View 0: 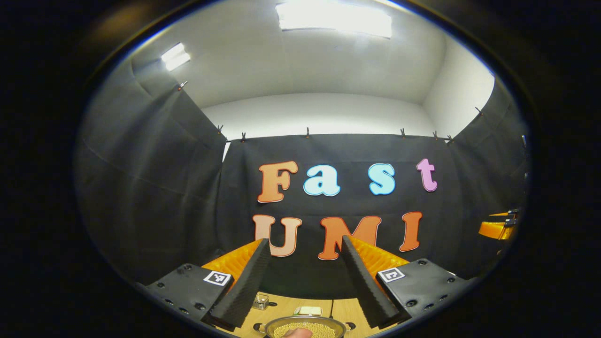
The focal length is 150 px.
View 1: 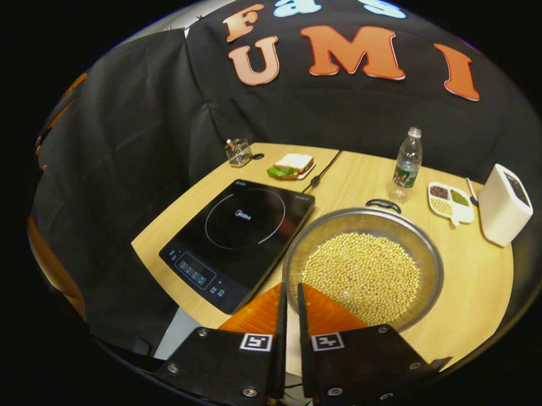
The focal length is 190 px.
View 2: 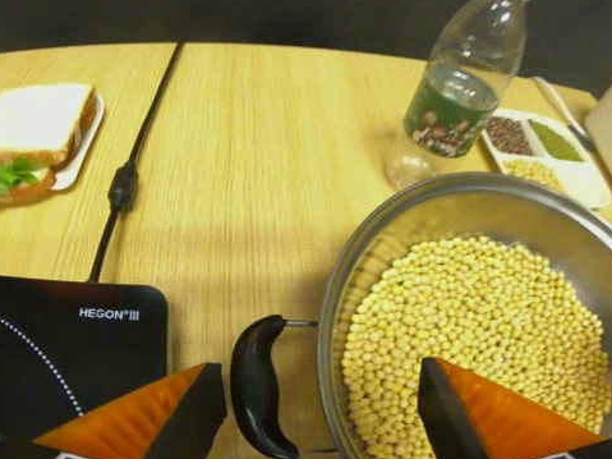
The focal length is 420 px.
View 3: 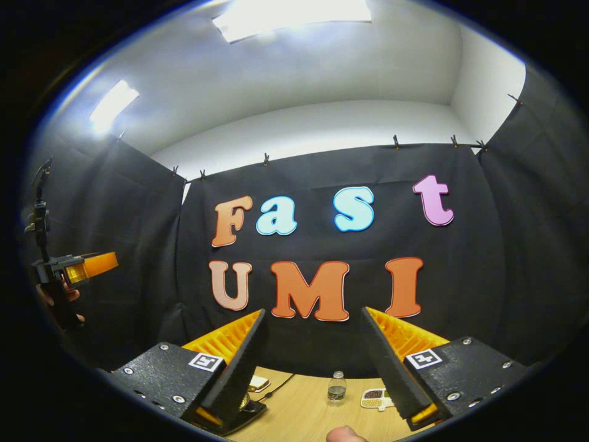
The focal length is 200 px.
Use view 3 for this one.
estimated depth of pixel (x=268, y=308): 66cm
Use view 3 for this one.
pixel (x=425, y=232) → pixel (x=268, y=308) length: 63cm
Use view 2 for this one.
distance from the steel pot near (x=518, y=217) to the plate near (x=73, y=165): 31cm
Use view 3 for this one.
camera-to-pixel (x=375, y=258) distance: 58cm
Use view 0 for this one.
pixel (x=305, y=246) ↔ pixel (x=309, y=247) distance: 2cm
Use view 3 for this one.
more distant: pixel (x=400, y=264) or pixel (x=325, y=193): pixel (x=325, y=193)
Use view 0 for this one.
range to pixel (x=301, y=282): 52cm
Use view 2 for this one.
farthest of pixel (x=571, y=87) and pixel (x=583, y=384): pixel (x=571, y=87)
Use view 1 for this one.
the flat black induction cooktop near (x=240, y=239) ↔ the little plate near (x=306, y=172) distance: 35cm
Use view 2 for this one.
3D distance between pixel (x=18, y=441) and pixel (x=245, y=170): 25cm
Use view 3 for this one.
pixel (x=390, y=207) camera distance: 60cm
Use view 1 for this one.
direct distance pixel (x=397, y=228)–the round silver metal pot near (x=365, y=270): 11cm
